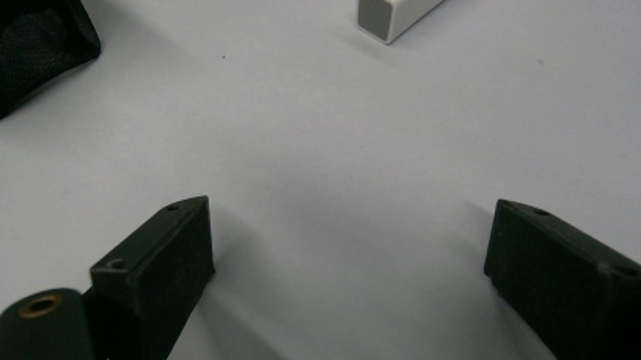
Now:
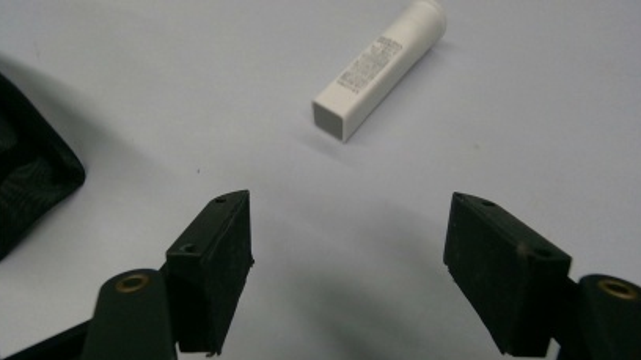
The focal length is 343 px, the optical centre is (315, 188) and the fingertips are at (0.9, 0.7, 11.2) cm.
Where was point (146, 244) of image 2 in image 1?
[159, 125]
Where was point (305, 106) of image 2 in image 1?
[349, 6]
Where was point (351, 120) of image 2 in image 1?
[401, 12]
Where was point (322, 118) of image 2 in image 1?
[368, 8]
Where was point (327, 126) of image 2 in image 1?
[371, 24]
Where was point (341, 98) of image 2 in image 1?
out of view
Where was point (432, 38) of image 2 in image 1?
out of view
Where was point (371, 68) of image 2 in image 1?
out of view
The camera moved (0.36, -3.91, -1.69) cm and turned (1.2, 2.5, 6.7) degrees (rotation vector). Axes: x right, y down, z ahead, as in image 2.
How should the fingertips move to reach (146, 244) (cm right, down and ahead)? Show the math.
In image 1: (159, 125)
Lens distortion: small
Corrected for the turn = (159, 125) rotated by (-1.2, -2.5, -6.7) degrees = (135, 151)
Disparity in y = 151 - 244 = -93 px
Pixels from centre = 151 - 188 = -37 px
Depth = (focal length * move down - pixels from centre * move ahead) / disparity = (343 * (-3.91) - (-37) * (-1.69)) / (-93) = (-1341.13 - 62.53) / (-93) = -1403.66 / (-93) = 15.1 cm
Right of the camera = (x - centre x) * depth / focal length = (146 - 315) * 15.1 / 343 = -7.4 cm
Down from the camera = (y - centre y) * depth / focal length = (244 - 188) * 15.1 / 343 = 2.5 cm
Offset = (right, down, depth) - fingertips = (-7.4, 2.5, 15.1) - (0.9, 0.7, 11.2) = (-8.3, 1.8, 3.9) cm
If I closed now, would that point be between the fingertips? no
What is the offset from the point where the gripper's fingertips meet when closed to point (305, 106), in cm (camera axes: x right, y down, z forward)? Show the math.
In image 1: (349, 6)
Lens distortion: small
Corrected for the turn = (349, 6) rotated by (-1.2, -2.5, -6.7) degrees = (313, 14)
Disparity in y = 14 - 106 = -92 px
Pixels from centre = 14 - 188 = -174 px
Depth = (focal length * move down - pixels from centre * move ahead) / disparity = (343 * (-3.91) - (-174) * (-1.69)) / (-92) = (-1341.13 - 294.06) / (-92) = -1635.19 / (-92) = 17.8 cm
Right of the camera = (x - centre x) * depth / focal length = (305 - 315) * 17.8 / 343 = -0.5 cm
Down from the camera = (y - centre y) * depth / focal length = (106 - 188) * 17.8 / 343 = -4.3 cm
Offset = (right, down, depth) - fingertips = (-0.5, -4.3, 17.8) - (0.9, 0.7, 11.2) = (-1.4, -5.0, 6.6) cm
If I closed now, would that point be between the fingertips? no
